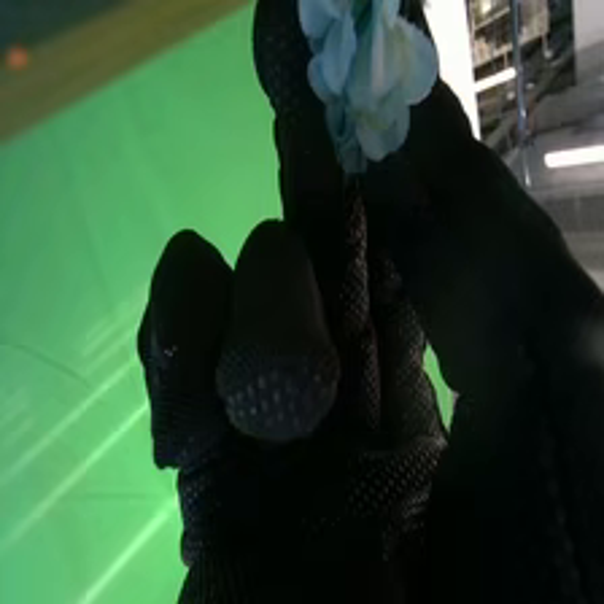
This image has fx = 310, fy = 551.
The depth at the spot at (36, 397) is 58.7cm.
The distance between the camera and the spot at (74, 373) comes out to 60.6cm.
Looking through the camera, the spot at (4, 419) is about 57.8cm away.
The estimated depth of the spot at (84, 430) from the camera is 61.5cm.
